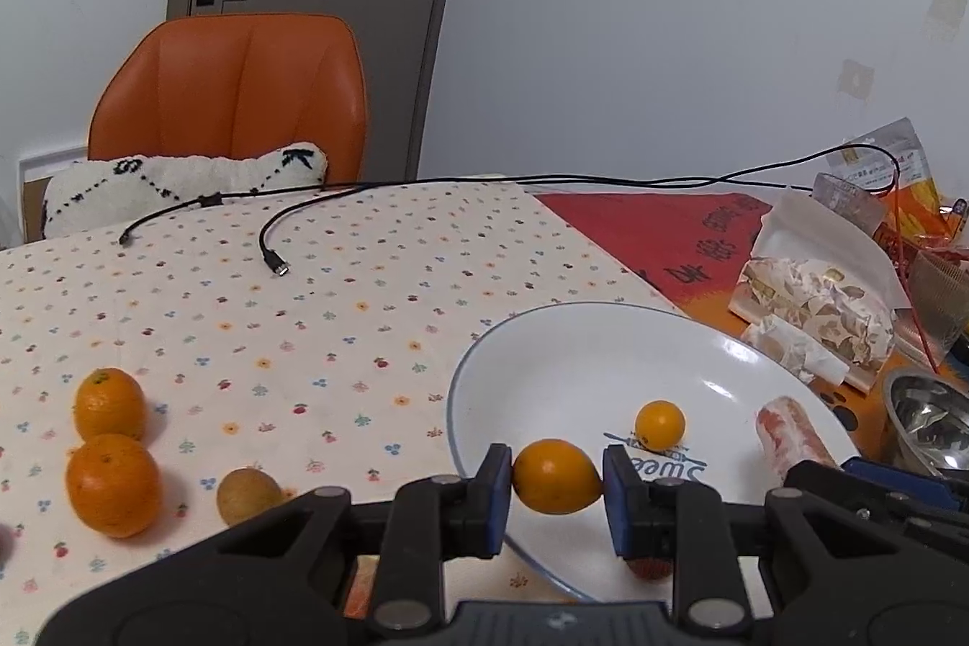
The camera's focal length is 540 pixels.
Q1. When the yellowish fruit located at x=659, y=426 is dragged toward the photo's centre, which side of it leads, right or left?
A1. left

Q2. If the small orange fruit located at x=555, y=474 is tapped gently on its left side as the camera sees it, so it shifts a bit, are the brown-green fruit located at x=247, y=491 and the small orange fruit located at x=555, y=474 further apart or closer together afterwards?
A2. further apart

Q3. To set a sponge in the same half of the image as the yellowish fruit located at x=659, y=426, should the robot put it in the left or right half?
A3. right

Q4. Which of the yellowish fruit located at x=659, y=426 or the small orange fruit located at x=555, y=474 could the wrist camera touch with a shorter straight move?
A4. the small orange fruit

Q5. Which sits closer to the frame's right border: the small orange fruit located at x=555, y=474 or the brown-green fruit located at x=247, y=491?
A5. the small orange fruit

